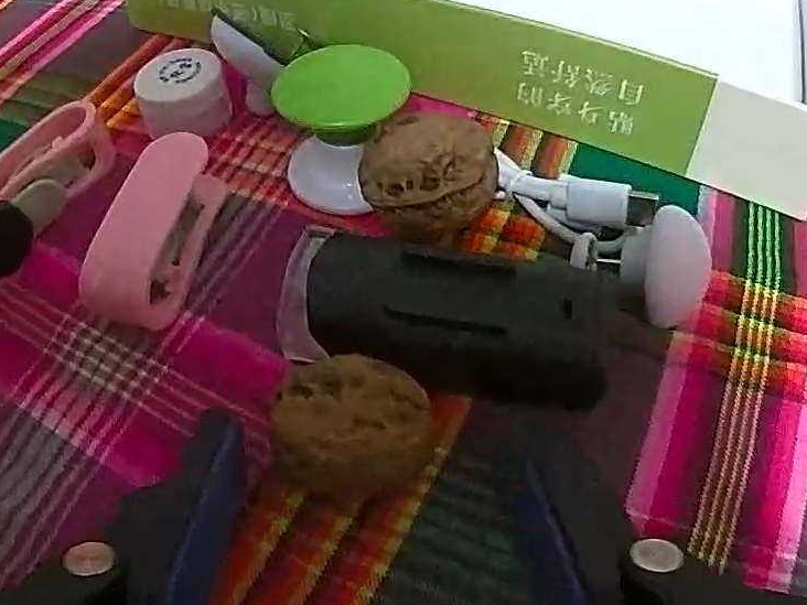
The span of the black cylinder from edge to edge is 27 millimetres.
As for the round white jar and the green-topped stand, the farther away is the round white jar.
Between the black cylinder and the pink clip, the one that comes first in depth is the black cylinder.
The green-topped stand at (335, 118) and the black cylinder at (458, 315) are 55 millimetres apart.
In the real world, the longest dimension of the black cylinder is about 59 millimetres.
